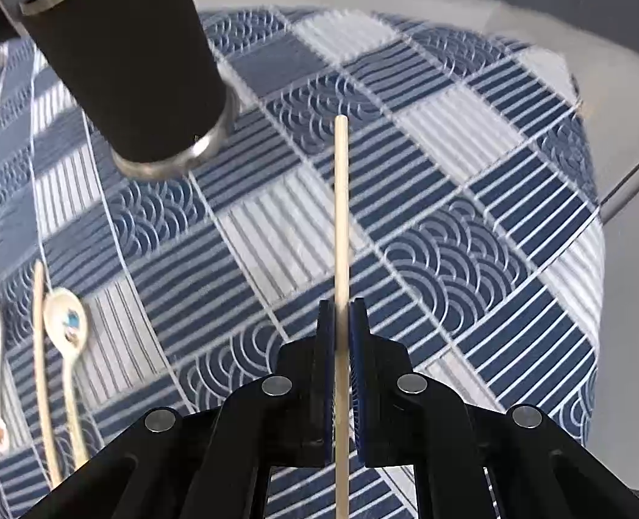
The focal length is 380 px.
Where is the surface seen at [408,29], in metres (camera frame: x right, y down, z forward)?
(0.083, -0.214, 0.298)

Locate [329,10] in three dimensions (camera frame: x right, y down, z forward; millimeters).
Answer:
(8, -249, 317)

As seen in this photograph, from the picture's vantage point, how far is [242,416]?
72 mm

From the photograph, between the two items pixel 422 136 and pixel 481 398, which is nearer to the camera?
pixel 481 398

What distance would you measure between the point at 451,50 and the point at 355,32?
3.57 inches

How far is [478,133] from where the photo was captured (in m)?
0.249

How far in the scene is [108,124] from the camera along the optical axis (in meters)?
0.213

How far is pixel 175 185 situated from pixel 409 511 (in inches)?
10.36

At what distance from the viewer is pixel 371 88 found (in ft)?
0.896

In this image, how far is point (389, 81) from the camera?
0.275 m

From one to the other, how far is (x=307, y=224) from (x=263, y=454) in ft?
0.593

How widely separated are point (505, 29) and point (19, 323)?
0.544 meters

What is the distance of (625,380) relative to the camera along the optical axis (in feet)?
1.558

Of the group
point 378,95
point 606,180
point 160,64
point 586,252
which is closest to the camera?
point 160,64

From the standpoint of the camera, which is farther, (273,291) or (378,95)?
(378,95)

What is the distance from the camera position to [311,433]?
7.4 centimetres

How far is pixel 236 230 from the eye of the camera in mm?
240

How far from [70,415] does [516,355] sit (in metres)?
0.282

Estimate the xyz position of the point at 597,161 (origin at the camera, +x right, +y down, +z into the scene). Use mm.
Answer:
(405, -132, 423)

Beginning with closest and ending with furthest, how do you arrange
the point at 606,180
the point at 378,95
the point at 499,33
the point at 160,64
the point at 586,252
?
1. the point at 160,64
2. the point at 586,252
3. the point at 378,95
4. the point at 499,33
5. the point at 606,180

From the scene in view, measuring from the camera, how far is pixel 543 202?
22.4 centimetres

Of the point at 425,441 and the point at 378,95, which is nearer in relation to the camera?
the point at 425,441

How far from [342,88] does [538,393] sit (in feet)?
0.853
